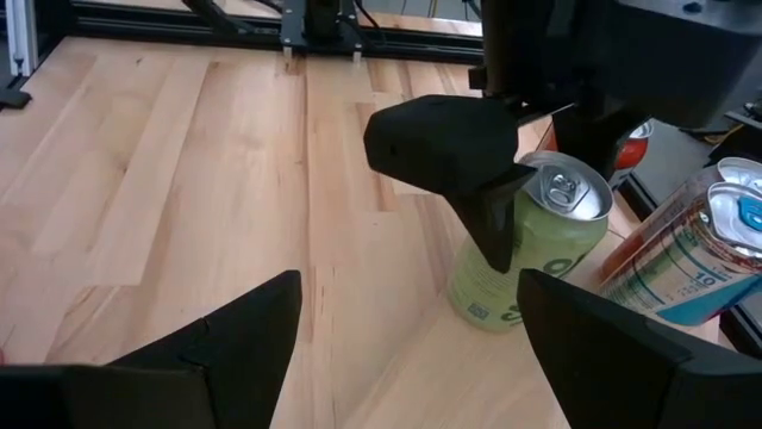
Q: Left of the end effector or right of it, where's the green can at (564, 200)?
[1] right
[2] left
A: [1]
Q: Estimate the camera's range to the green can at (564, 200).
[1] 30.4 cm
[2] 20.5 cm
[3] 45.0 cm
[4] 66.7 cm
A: [2]
